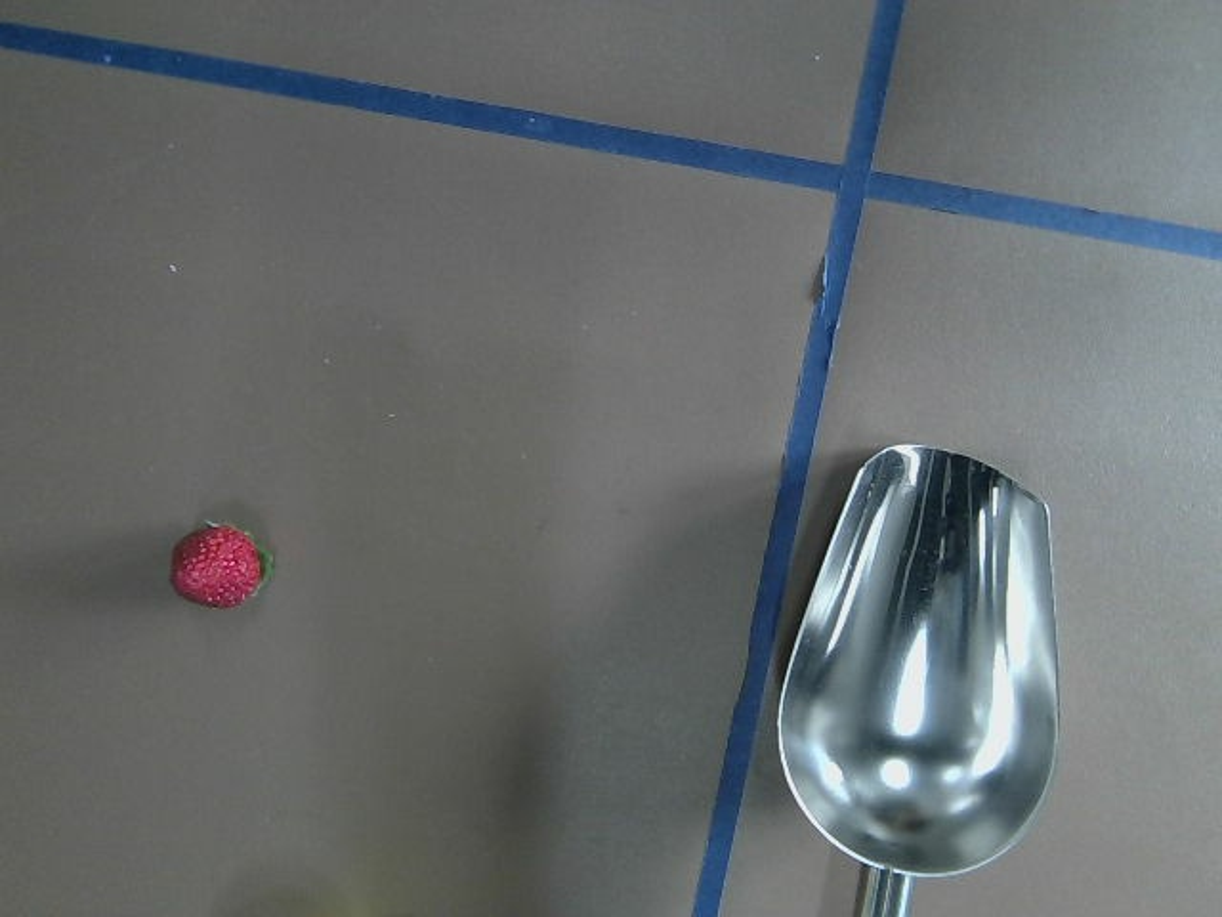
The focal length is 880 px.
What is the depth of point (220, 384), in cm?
34.4
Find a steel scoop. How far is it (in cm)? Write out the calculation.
Location: (927, 648)
Endpoints: (874, 872), (993, 469)
Apparent size = sqrt((993 - 874)^2 + (872 - 469)^2) = 420 px
Physical size: about 15.2 cm
Depth = focal length * physical size / apparent size = 880 * 15.2 / 420 = 31.8 cm
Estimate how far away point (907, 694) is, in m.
0.320
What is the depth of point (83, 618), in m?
0.354
